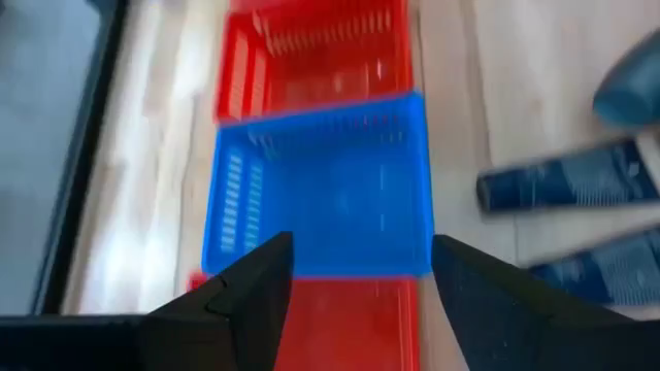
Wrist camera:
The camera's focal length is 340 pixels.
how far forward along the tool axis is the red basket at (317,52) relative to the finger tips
Approx. 9.4 inches.
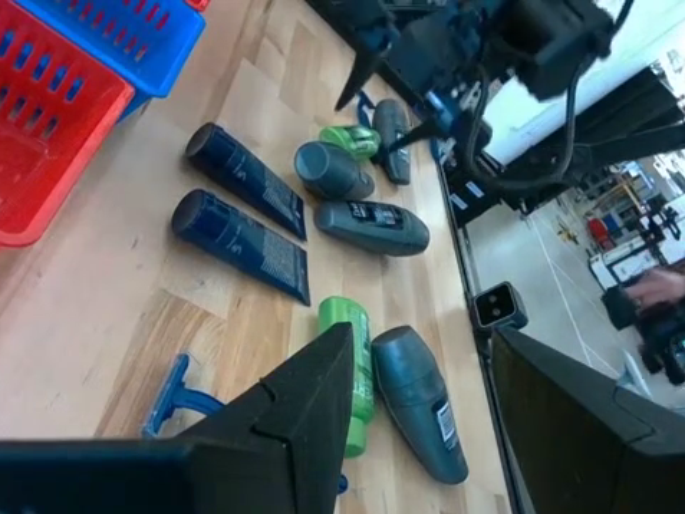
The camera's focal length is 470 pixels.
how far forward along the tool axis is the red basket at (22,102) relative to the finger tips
Approx. 4.7 inches.
